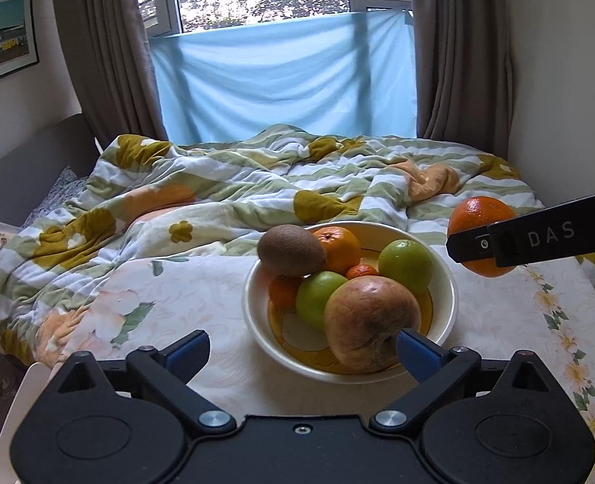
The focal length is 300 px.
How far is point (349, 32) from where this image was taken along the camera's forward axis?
3.636 ft

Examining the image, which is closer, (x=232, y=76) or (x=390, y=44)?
(x=390, y=44)

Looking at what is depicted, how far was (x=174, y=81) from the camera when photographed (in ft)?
4.257

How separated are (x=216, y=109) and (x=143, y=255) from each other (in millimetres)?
1008

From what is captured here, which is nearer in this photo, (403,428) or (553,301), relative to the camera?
(403,428)

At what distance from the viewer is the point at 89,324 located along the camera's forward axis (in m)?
0.289

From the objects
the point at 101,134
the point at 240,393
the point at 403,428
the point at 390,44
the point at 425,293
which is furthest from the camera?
the point at 101,134

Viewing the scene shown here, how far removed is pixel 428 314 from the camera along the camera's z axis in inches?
9.80

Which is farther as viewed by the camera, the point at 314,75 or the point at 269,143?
the point at 314,75

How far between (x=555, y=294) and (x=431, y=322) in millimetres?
177

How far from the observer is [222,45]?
1.185m

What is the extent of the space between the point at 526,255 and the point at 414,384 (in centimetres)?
15.4

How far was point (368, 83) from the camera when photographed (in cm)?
125.1

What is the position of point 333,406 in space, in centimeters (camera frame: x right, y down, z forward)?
(2.8, 12.4, 20.1)

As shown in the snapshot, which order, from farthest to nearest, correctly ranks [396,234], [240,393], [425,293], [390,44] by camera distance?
[390,44], [396,234], [425,293], [240,393]

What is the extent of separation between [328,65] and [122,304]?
1.326m

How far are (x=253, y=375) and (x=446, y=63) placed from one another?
1.311 metres

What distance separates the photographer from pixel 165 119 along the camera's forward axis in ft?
4.499

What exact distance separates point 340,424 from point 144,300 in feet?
1.066

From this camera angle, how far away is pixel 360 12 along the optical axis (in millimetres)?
1041

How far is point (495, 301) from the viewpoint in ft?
0.840

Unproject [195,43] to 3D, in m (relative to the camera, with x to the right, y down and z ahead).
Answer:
(-0.502, -0.989, 1.173)

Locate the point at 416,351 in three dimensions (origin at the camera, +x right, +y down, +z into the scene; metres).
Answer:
(0.050, 0.045, 0.111)
